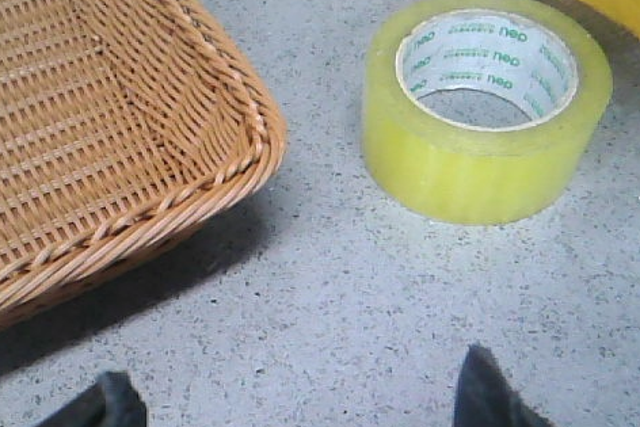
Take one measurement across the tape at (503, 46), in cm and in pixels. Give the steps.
True size ≈ 10.2 cm
Edges: (365, 97), (599, 119)
Size in pixels = √((599 − 365)² + (119 − 97)²) = 235 px
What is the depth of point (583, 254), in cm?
30.8
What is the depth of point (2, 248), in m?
0.30
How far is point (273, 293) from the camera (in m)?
0.30
